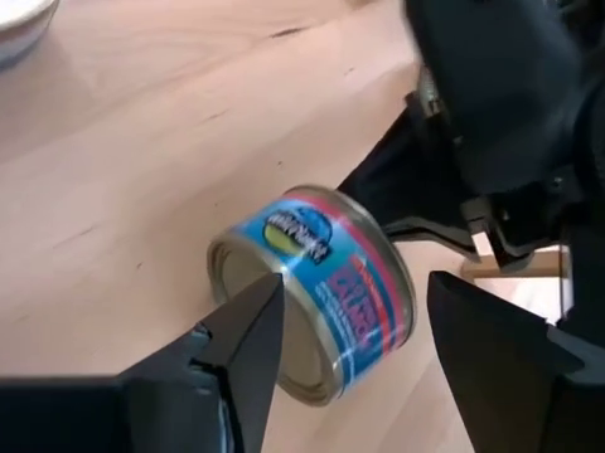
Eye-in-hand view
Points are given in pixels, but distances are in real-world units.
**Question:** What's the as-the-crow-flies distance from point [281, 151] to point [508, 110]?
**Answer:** 6.1 inches.

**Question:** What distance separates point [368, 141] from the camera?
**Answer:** 11.2 inches.

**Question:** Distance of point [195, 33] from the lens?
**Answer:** 8.3 inches.

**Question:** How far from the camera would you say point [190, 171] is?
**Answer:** 7.9 inches.

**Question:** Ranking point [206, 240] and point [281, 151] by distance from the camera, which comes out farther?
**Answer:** Point [281, 151].

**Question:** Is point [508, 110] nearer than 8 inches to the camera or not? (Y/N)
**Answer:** Y.

